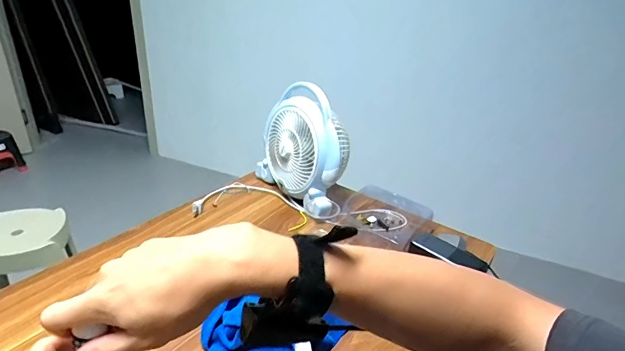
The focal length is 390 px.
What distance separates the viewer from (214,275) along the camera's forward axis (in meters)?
0.277

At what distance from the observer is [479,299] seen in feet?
1.031

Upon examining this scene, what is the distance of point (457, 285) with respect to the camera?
31.5cm

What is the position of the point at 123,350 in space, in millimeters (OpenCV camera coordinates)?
(-133, 123, 277)

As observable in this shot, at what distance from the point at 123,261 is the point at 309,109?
59.5 cm

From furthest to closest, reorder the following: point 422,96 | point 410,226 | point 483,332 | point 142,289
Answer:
1. point 422,96
2. point 410,226
3. point 483,332
4. point 142,289

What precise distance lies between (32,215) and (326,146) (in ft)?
3.423

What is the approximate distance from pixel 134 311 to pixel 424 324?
0.712 ft

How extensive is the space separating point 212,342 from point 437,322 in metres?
0.341

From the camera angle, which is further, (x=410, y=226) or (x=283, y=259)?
(x=410, y=226)

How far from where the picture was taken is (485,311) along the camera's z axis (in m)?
0.311

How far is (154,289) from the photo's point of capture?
0.894 ft

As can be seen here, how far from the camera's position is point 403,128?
1.177 m

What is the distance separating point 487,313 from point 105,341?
28.8cm

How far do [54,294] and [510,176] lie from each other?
1.158 meters

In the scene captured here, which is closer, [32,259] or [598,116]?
[598,116]

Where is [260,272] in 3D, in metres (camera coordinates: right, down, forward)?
(-0.037, 0.069, 0.281)

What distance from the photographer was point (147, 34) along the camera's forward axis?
241.6 cm

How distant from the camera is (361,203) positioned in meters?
0.916

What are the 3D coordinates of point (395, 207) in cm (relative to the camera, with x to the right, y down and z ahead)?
(19.5, 7.6, 92.4)

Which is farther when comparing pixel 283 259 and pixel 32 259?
pixel 32 259

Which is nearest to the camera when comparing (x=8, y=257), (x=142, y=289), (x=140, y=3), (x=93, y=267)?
(x=142, y=289)

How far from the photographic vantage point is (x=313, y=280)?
284 mm
